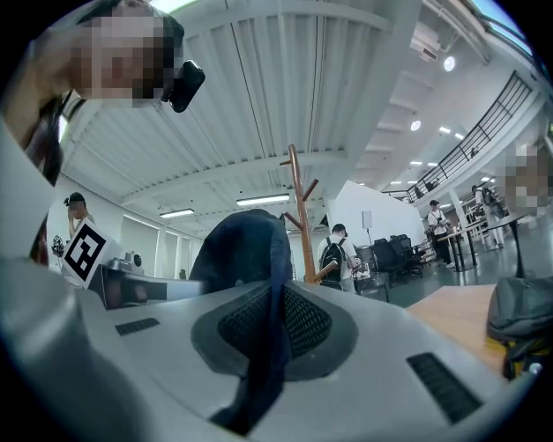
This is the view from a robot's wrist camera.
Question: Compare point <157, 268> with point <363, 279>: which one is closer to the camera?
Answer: Point <363, 279>

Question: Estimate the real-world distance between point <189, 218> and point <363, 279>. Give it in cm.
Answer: Around 520 cm

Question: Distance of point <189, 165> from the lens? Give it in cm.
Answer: Around 214 cm

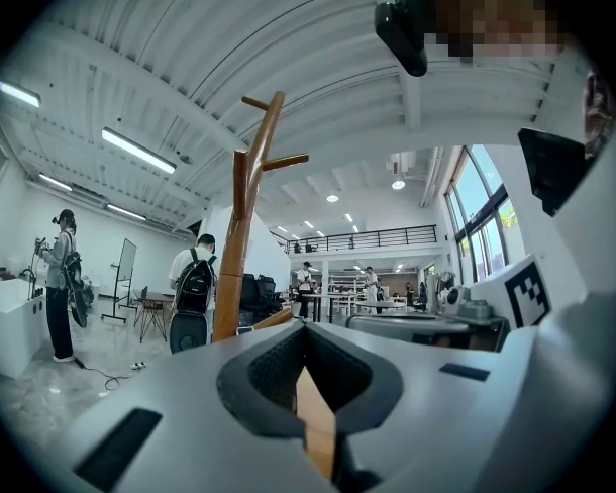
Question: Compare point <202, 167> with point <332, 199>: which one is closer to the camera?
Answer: Point <202, 167>

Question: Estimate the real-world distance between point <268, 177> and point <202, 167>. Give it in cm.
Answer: Around 120 cm

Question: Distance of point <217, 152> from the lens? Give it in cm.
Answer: Around 181 cm

